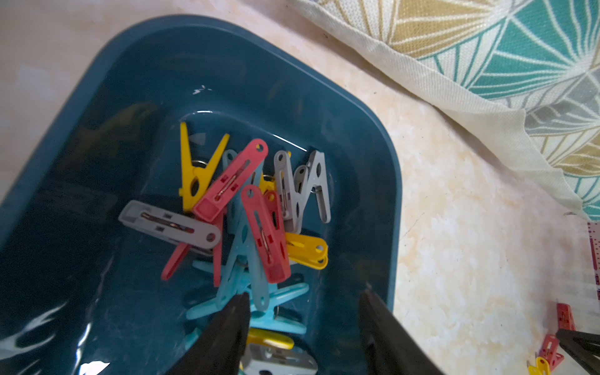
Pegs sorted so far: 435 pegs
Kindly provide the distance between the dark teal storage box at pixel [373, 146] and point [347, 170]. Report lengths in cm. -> The distance is about 3.4 cm.
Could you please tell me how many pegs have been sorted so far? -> So far, 435 pegs have been sorted.
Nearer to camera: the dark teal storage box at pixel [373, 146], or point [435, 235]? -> Looks like the dark teal storage box at pixel [373, 146].
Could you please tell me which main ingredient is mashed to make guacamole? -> Avocado
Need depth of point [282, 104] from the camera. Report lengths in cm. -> Looks like 14.6 cm.
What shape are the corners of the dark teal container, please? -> Rounded
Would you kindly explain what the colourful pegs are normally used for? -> They are normally used to hang washing on a line.
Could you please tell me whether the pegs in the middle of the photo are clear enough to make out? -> Yes, the pegs in the middle are clear enough to make out.
